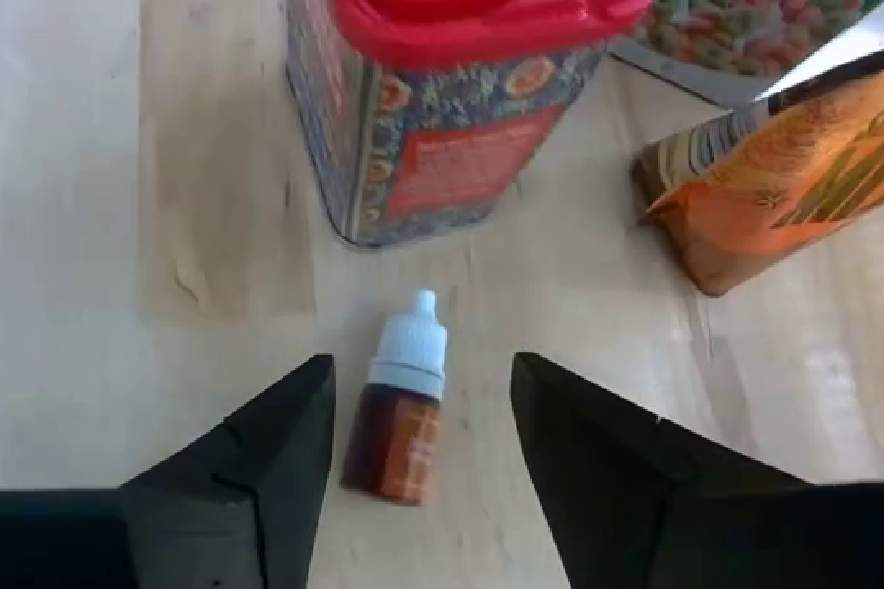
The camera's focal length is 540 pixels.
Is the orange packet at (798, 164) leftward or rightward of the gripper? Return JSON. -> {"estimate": "right"}
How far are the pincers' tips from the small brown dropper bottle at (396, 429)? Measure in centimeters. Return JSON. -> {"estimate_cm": 1.3}
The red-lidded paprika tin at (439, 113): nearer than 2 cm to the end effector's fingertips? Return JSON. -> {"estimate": false}
